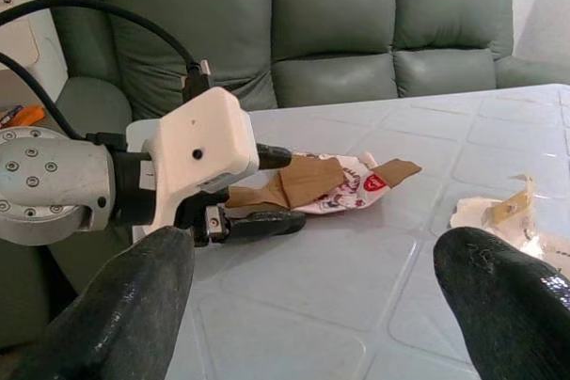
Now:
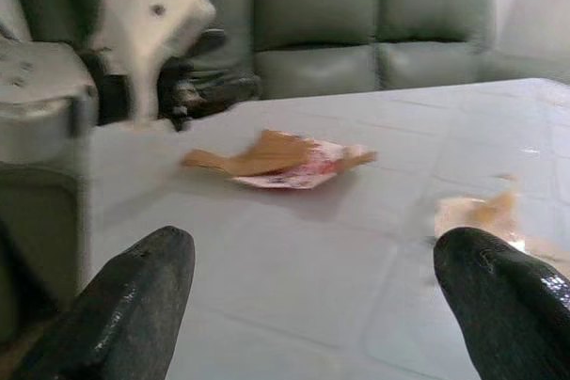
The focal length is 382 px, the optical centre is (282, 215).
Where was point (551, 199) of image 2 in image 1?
[568, 200]
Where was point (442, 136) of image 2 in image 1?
[460, 141]
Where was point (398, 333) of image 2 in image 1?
[420, 319]
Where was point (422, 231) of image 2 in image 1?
[442, 229]
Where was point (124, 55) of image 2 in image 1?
moved
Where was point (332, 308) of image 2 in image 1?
[358, 296]
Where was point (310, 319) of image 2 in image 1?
[339, 305]
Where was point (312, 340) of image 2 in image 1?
[341, 324]
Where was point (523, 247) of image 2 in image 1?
[536, 244]
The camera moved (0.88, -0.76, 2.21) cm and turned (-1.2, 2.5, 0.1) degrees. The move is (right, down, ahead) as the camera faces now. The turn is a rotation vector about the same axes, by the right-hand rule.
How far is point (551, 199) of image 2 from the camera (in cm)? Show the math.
Same point in image 1: (568, 200)
Lens distortion: small
Without the rotation = (568, 200) rotated by (1.2, -2.5, -0.1) degrees = (543, 192)
Parallax in x = 543 − 551 = -8 px, too small to triangulate
Estimated depth ≈ 33.8 cm
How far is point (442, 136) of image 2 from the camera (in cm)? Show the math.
Same point in image 1: (460, 141)
Lens distortion: small
Without the rotation = (460, 141) rotated by (1.2, -2.5, -0.1) degrees = (441, 134)
Parallax in y = 134 − 136 = -2 px, too small to triangulate
Estimated depth ≈ 45.2 cm
